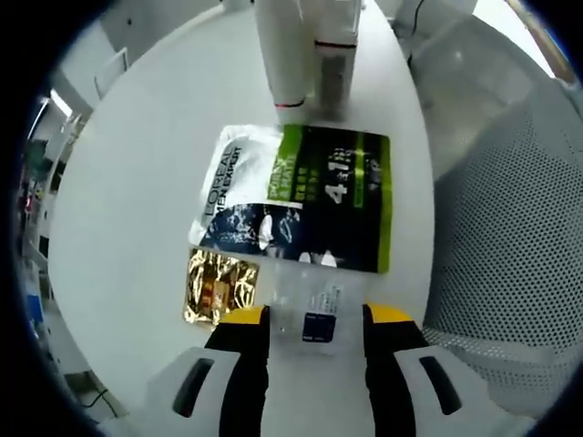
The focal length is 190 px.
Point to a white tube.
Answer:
[290,50]

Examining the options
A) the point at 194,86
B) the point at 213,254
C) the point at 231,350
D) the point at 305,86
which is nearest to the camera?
the point at 231,350

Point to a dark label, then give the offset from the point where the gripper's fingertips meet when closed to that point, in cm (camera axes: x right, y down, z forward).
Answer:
[315, 316], offset (0.6, 1.5, 0.1)

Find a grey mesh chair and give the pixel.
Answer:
(511,237)

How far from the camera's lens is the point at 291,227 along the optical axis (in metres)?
0.137

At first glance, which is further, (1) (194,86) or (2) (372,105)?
(1) (194,86)

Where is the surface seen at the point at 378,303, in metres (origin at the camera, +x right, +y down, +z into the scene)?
(0.049, 0.058, 0.125)

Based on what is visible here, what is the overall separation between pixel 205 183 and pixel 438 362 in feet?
0.635

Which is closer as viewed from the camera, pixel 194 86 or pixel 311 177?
pixel 311 177

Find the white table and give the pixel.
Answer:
(136, 182)

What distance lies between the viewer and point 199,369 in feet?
0.151

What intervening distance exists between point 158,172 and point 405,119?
0.885 feet

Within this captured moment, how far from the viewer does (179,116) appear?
0.580 feet

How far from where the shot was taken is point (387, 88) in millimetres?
173

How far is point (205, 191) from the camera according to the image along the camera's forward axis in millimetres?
148

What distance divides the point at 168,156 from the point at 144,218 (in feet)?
0.242

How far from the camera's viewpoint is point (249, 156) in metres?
0.152

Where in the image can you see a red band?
(334, 45)

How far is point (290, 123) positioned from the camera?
154 millimetres

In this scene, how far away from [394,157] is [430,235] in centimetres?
7.2

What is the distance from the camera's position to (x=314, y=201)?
0.459 ft

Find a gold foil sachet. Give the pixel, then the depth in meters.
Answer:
[219,289], 0.130 meters

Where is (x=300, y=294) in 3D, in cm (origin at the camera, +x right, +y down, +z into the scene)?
(-0.7, 5.0, 12.9)
